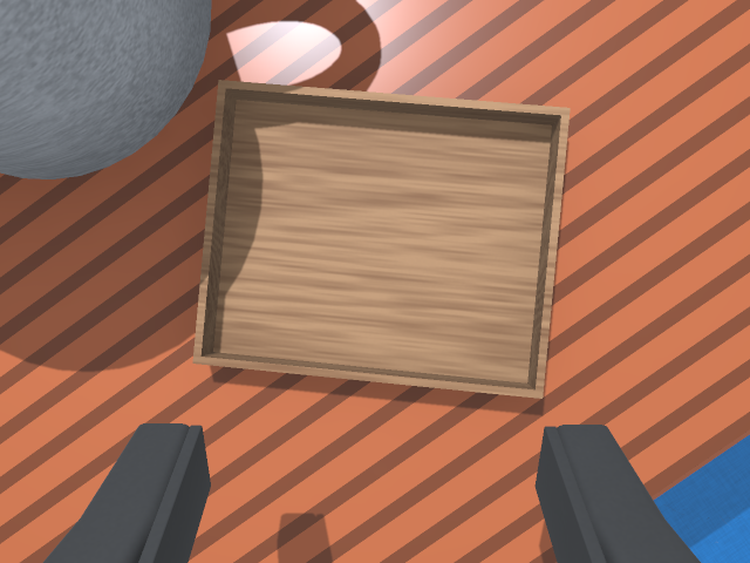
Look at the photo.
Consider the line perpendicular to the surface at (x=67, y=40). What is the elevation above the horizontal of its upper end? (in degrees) 0 deg
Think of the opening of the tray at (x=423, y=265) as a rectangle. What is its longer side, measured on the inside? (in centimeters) 8.2 centimeters
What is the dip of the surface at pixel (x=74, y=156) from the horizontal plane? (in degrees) 90 deg
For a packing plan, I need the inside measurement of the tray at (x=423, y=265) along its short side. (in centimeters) 6.6 centimeters
